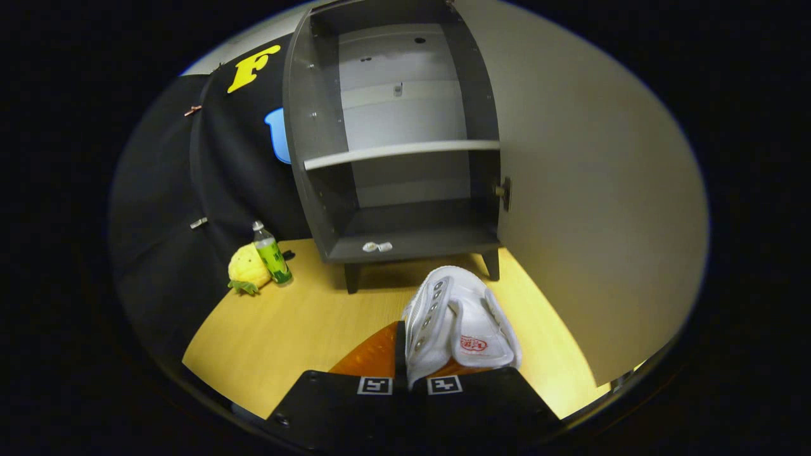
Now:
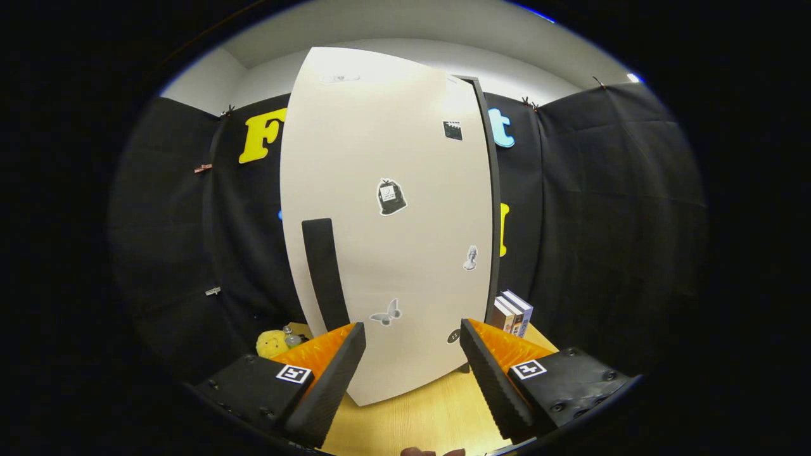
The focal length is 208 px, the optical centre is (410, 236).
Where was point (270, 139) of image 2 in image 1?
[259, 67]
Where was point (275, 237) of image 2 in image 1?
[262, 146]
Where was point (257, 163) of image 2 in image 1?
[246, 87]
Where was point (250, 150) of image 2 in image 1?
[239, 80]
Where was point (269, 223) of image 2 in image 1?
[256, 133]
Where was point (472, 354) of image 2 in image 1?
on the gripper
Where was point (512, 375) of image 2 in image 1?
on the gripper
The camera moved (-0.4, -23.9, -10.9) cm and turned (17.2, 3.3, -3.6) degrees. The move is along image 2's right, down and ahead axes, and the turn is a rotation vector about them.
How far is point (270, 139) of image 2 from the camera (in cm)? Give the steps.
Same point in image 1: (259, 67)
Lens distortion: too large to triangulate
Depth: about 64.6 cm
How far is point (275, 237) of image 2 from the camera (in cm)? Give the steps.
Same point in image 1: (262, 146)
Lens distortion: too large to triangulate
Depth: about 69.8 cm
